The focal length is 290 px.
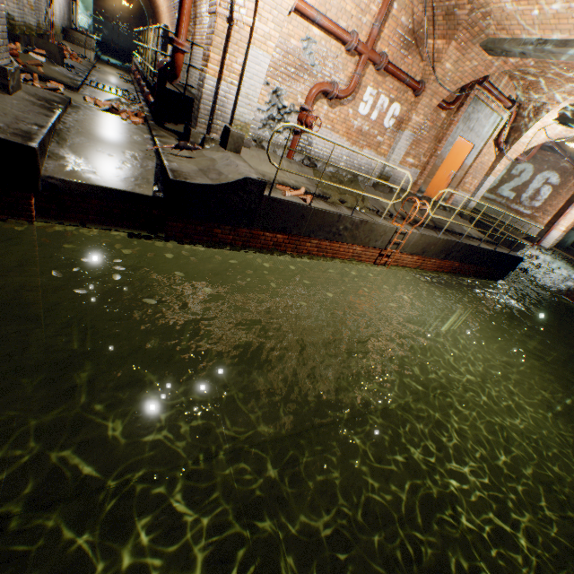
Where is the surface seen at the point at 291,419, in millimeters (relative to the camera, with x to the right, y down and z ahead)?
(132, 3538, 7676)

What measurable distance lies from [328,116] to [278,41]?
2.03 m

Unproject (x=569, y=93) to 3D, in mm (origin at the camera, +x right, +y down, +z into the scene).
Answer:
(8070, -5530, 8211)

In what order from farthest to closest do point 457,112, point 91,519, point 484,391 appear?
point 484,391 → point 457,112 → point 91,519

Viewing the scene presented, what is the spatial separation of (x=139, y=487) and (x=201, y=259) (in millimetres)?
4498

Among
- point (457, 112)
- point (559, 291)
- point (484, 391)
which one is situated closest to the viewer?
point (457, 112)

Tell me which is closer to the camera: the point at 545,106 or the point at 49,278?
the point at 49,278

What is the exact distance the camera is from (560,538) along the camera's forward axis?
7.84 meters

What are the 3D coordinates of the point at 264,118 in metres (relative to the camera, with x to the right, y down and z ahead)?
(-0.55, -4.03, 6.87)

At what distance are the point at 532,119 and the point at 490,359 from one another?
10822 mm

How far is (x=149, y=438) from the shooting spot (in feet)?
19.7

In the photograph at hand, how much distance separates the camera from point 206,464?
6164mm

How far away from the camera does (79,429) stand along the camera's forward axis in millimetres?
5598

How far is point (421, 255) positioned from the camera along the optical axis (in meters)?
9.00

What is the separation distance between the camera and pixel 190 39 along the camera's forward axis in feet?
33.8

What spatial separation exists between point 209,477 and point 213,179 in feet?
19.5

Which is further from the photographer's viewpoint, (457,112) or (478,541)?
(457,112)

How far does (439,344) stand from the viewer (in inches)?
517

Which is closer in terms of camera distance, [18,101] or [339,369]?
[18,101]

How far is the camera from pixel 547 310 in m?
15.2

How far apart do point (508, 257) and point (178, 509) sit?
13786 millimetres

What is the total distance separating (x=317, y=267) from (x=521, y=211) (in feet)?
59.9

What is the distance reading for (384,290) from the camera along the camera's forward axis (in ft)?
31.0
